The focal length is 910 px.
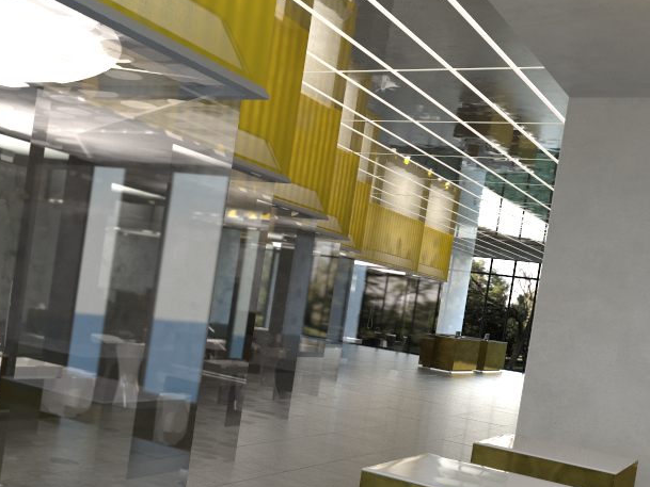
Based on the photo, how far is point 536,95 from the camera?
49.9 ft

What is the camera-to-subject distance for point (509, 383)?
133 ft

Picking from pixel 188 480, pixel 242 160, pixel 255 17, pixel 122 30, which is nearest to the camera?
pixel 122 30

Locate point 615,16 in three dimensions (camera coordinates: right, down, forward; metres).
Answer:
(2.60, -2.09, 9.54)

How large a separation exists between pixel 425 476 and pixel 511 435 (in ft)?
13.1

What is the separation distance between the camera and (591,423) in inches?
483

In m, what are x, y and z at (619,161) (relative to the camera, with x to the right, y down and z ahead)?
(3.51, -0.98, 12.54)

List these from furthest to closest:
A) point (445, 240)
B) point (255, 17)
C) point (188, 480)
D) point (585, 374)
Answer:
point (445, 240) > point (585, 374) > point (188, 480) > point (255, 17)

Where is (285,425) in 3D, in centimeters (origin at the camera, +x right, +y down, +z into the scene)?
(-71, 330, 1661)

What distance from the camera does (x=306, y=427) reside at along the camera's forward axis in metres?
16.8

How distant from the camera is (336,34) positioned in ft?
42.0

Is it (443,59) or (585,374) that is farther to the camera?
(443,59)

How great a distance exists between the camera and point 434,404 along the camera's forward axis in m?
25.5

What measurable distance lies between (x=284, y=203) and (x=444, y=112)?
327 cm

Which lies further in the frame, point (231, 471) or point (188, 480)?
point (231, 471)

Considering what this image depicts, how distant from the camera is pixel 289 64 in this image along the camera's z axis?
40.5ft

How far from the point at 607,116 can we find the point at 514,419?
13.8 m

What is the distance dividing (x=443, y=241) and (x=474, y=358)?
704 centimetres

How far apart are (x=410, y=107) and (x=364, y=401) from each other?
902cm

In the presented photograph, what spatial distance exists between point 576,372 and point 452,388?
66.5ft

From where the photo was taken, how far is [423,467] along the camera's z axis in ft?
24.7

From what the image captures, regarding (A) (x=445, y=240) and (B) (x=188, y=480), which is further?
(A) (x=445, y=240)

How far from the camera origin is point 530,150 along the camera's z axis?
65.3ft
